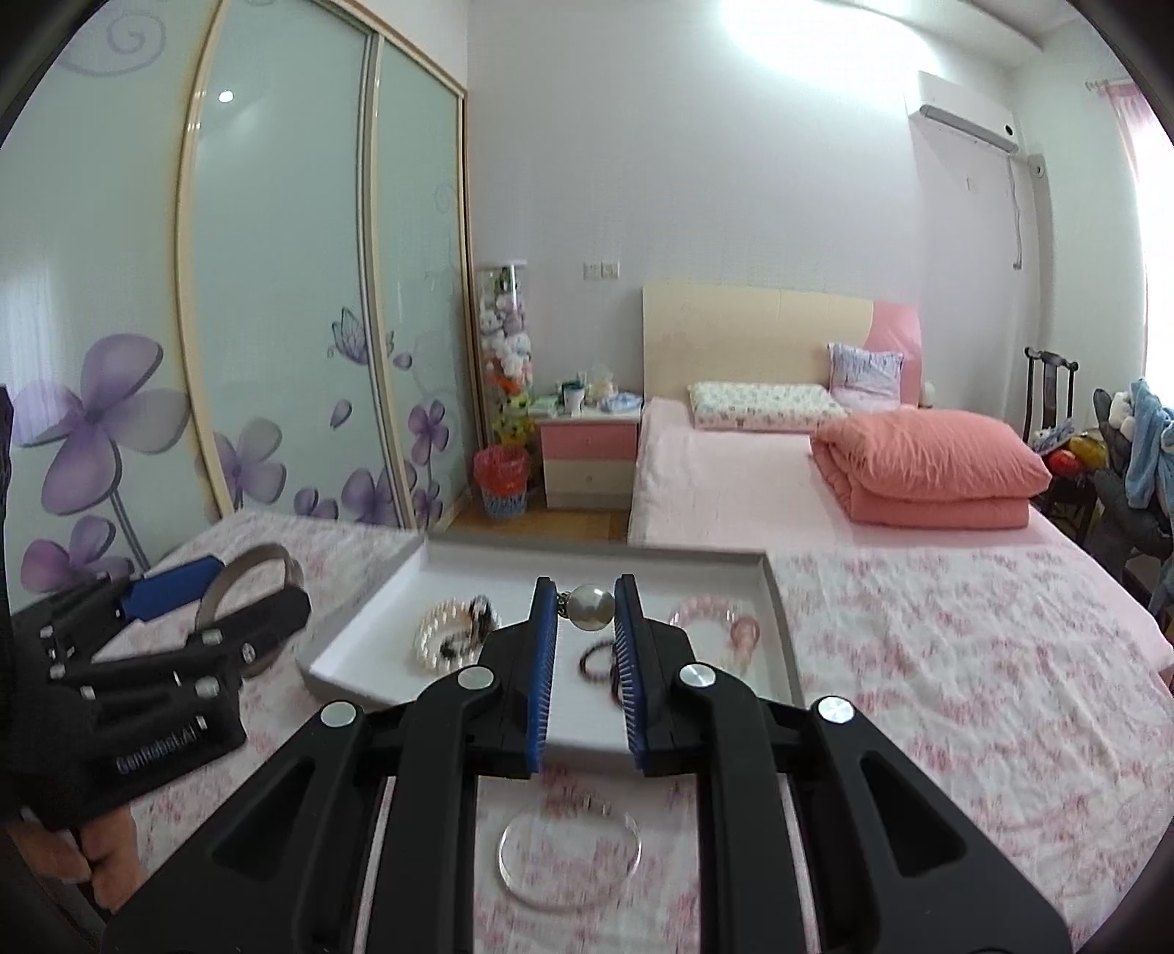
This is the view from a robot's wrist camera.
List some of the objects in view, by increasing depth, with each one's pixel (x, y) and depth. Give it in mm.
white tray: [363, 654]; 306 mm
silver bangle: [450, 636]; 327 mm
pink folded quilt: [919, 456]; 935 mm
pink folded quilt: [861, 505]; 1035 mm
floral pillow: [716, 406]; 1758 mm
floral pillow: [862, 380]; 1823 mm
red trash bin: [502, 473]; 2018 mm
pink white nightstand: [589, 459]; 2045 mm

